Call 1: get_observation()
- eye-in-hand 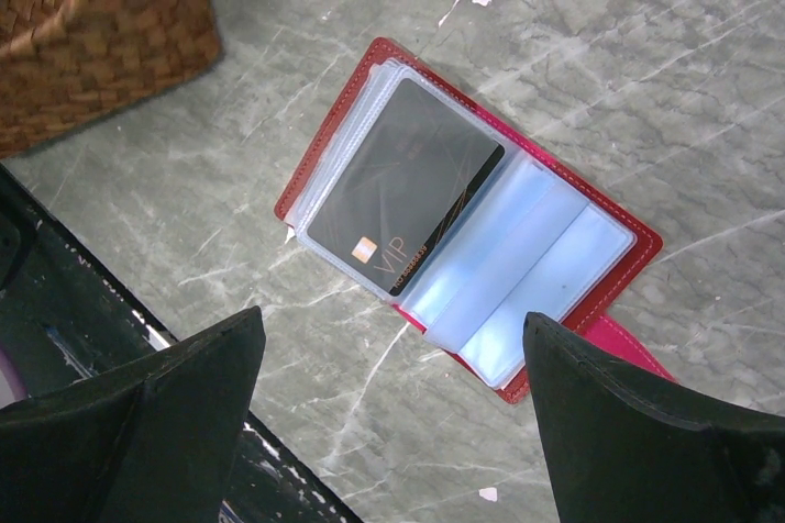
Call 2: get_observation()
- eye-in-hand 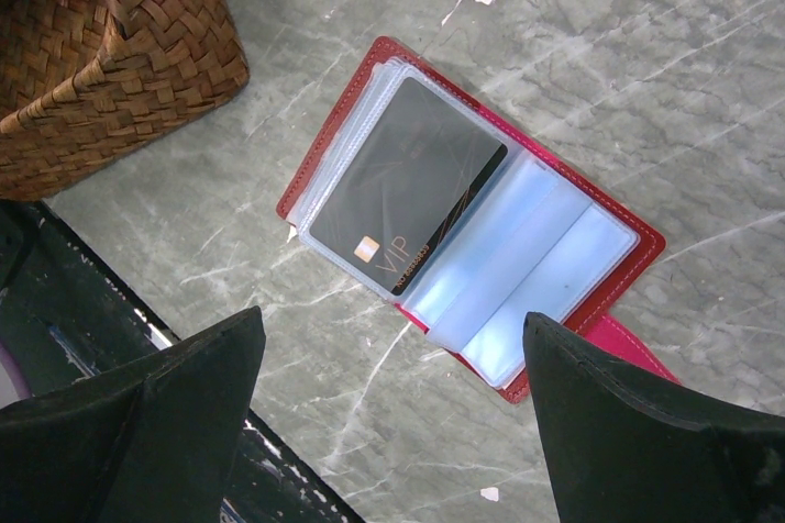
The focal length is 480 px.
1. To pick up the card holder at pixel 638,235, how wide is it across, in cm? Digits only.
10.1
